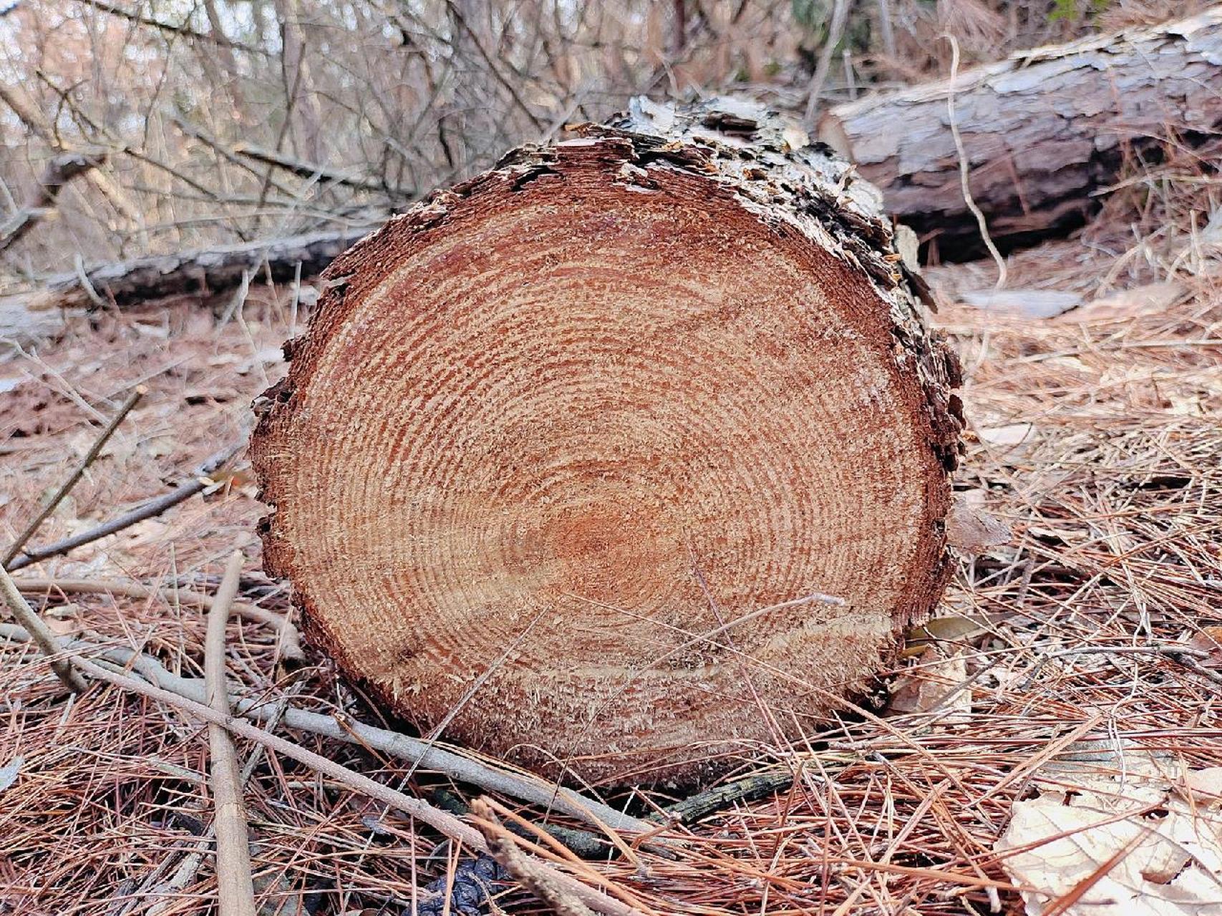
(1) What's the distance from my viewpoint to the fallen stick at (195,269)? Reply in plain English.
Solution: From the lens, the fallen stick at (195,269) is about 1864 mm away.
